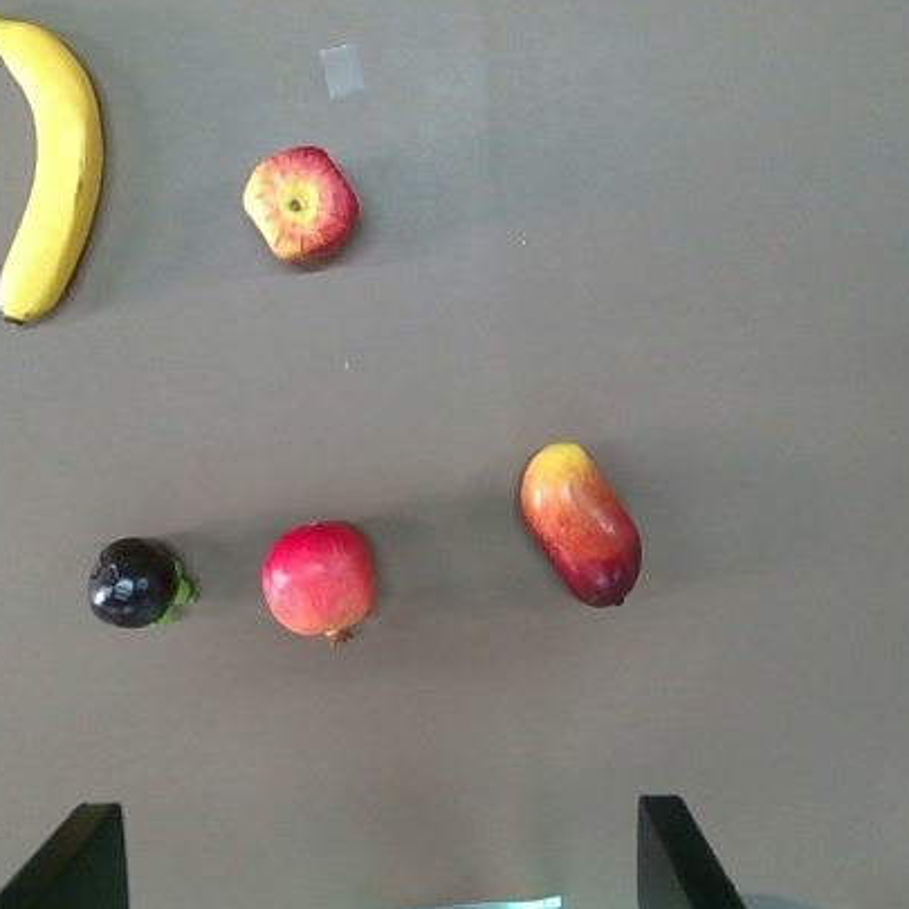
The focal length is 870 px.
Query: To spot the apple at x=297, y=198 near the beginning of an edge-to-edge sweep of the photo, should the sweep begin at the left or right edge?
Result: left
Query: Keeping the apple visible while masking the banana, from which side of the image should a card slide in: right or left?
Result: left
